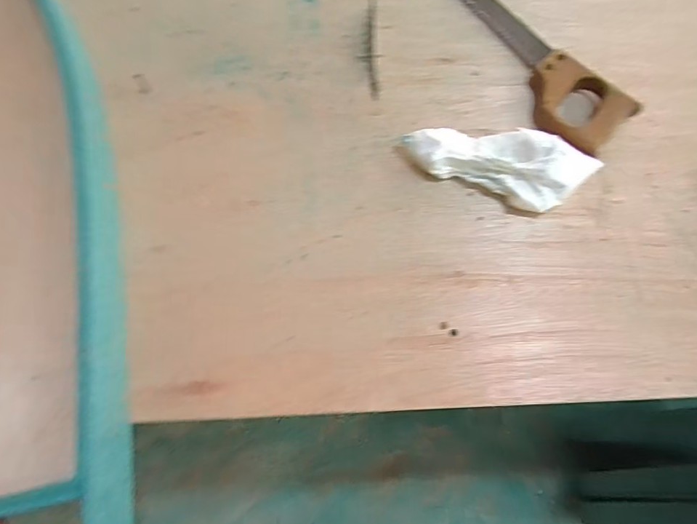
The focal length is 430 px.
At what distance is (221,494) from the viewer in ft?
3.63

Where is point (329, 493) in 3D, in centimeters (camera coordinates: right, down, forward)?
(-4.3, 59.5, 108.9)

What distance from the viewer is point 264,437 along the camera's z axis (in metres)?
1.14

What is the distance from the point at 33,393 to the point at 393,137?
1.355ft

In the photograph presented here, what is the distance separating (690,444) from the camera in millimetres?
735

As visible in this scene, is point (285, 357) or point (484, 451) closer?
point (285, 357)

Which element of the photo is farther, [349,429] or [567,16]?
[349,429]

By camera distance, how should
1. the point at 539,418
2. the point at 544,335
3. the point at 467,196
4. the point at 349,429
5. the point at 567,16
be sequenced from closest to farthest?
1. the point at 544,335
2. the point at 467,196
3. the point at 567,16
4. the point at 539,418
5. the point at 349,429

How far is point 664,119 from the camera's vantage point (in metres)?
0.45

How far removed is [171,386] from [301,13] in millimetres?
454

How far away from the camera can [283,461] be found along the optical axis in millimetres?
1121

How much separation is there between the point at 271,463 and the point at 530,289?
3.136 ft

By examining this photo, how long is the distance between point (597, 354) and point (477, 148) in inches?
9.22

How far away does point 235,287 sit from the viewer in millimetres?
423

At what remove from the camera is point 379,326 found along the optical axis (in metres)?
0.40

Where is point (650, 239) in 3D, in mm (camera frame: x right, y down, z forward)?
(307, -23, 400)

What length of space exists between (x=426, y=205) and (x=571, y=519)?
100.9 cm

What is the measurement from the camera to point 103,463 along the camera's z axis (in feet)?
1.14

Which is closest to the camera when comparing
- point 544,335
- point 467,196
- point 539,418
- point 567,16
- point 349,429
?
point 544,335

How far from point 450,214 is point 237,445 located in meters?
0.97

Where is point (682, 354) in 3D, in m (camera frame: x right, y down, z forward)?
(0.309, 0.085, 0.359)

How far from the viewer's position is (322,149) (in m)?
0.47
